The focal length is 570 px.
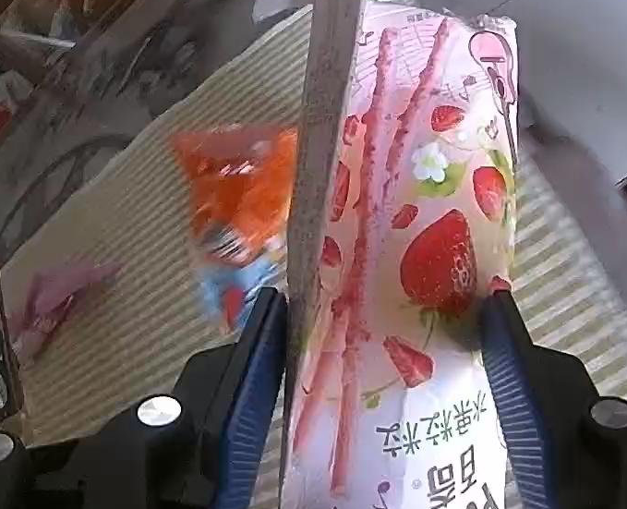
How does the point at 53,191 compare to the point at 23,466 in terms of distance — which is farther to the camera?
the point at 53,191

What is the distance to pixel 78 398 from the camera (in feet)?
1.356

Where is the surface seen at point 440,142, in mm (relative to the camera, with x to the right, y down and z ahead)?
(28, -24, 121)

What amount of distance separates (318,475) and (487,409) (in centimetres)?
4.0

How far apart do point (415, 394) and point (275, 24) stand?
0.396 meters

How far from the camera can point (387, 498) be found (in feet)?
0.356

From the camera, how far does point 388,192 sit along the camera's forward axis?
0.385 ft

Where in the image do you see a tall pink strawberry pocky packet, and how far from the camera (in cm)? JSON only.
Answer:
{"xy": [419, 247], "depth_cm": 11.6}

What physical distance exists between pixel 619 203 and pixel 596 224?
1.12 inches

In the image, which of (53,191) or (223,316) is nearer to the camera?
(223,316)

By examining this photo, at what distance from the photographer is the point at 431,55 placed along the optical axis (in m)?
0.124

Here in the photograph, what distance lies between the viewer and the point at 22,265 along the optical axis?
1.826ft

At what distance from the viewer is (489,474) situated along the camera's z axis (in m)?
0.119

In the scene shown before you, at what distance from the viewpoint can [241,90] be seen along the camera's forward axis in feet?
1.401

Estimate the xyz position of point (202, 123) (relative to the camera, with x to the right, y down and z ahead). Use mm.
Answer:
(-90, -102, 442)

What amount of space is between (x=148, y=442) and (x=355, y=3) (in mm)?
89

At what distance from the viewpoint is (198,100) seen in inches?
18.05

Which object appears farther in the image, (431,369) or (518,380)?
(431,369)
